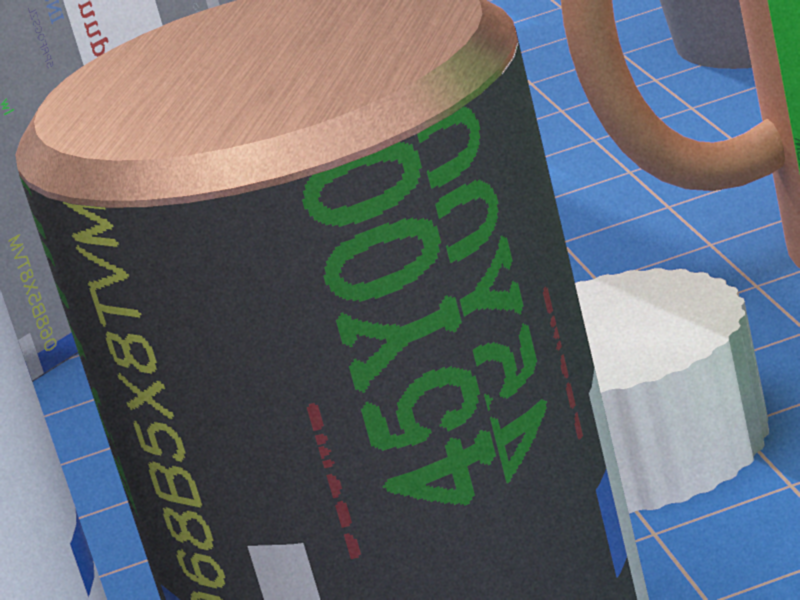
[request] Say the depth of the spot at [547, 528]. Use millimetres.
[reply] 344
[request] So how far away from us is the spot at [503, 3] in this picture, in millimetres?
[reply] 696
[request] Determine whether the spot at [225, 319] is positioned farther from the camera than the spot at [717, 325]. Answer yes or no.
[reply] no
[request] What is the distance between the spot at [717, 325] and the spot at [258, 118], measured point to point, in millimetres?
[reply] 131
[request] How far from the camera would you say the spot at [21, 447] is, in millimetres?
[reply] 316
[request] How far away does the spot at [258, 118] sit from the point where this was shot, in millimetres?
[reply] 320
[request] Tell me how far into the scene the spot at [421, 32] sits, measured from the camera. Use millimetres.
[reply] 336
